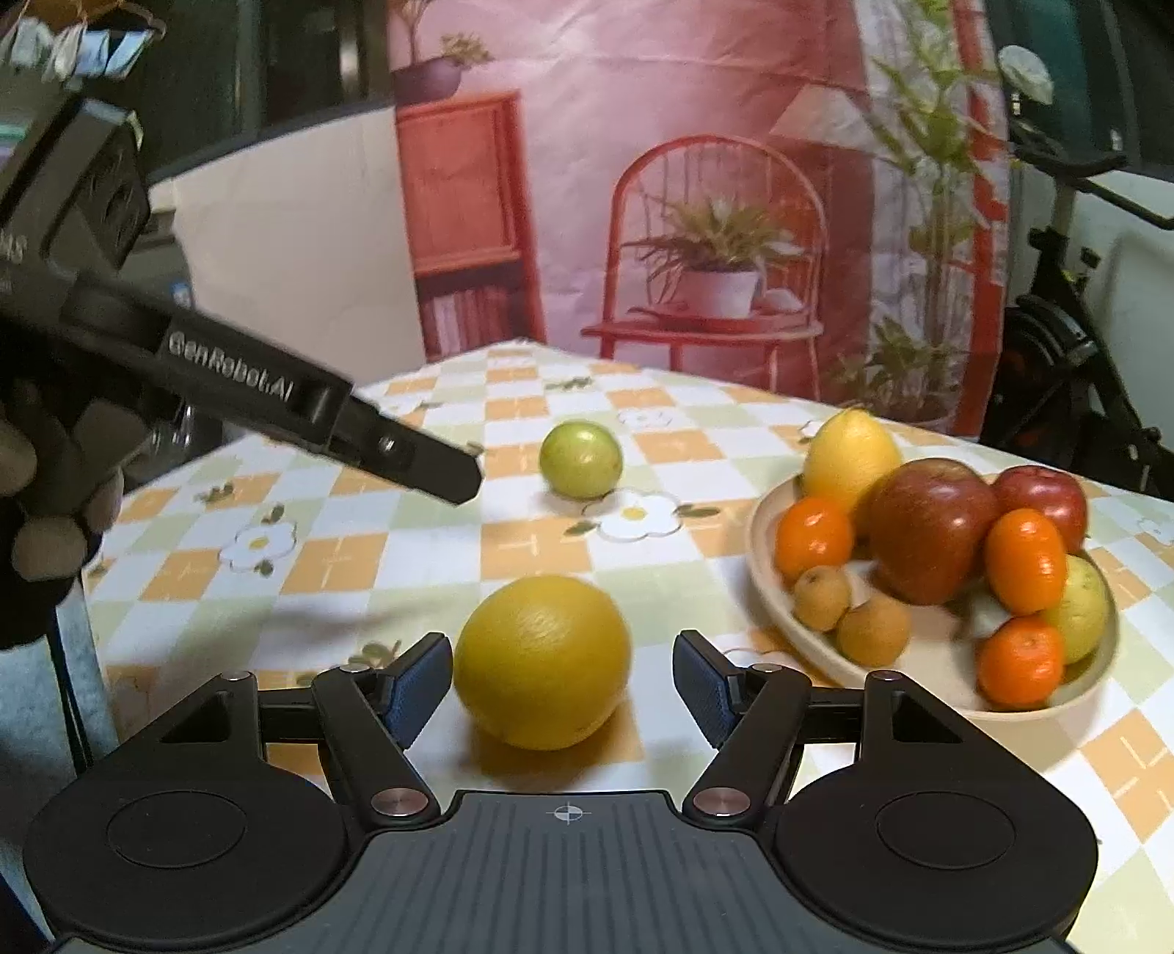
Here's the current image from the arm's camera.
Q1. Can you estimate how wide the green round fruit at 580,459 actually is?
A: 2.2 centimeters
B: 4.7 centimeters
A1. B

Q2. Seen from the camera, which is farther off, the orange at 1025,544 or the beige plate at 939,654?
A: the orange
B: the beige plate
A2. B

